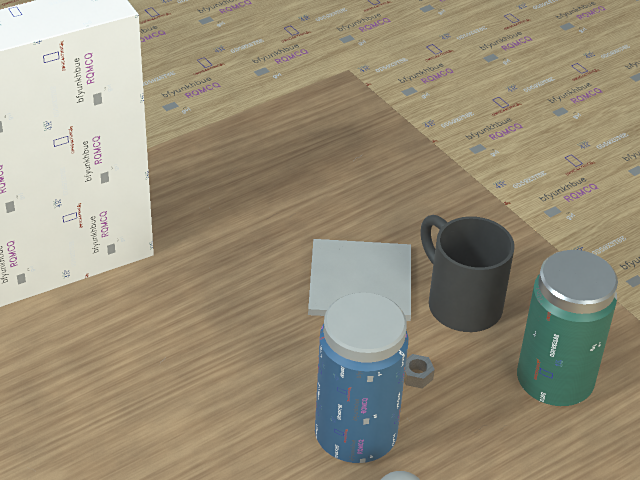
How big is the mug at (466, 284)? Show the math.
Actual size: about 10.4 cm
Endpoints: (465, 331), (468, 216)
Size in the image = sqrt((468 - 465)^2 + (331 - 216)^2) = 115 px
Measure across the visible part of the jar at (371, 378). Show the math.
Actual size: about 6.7 cm
Endpoints: (318, 375), (403, 380)
Size in the image = sqrt((403 - 318)^2 + (380 - 375)^2) = 85 px
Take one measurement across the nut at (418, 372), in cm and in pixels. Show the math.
Actual size: about 2.8 cm
Endpoints: (416, 386), (422, 356)
Size in the image = sqrt((422 - 416)^2 + (386 - 356)^2) = 31 px
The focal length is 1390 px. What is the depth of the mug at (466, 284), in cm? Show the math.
Distance from the camera = focal length * actual size / size in the image = 1390 * 10.4 / 115 = 125.7 cm
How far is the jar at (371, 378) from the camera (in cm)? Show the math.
Distance from the camera = focal length * actual size / size in the image = 1390 * 6.7 / 85 = 109.6 cm
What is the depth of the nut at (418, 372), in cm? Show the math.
Distance from the camera = focal length * actual size / size in the image = 1390 * 2.8 / 31 = 125.5 cm
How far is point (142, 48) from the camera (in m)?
2.595
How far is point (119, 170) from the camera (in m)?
1.236
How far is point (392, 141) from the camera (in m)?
1.465
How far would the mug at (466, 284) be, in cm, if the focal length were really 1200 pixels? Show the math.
Distance from the camera = focal length * actual size / size in the image = 1200 * 10.4 / 115 = 108.5 cm
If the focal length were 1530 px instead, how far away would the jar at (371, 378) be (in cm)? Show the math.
Distance from the camera = focal length * actual size / size in the image = 1530 * 6.7 / 85 = 120.6 cm
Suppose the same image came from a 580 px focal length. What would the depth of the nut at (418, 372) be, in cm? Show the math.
Distance from the camera = focal length * actual size / size in the image = 580 * 2.8 / 31 = 52.4 cm
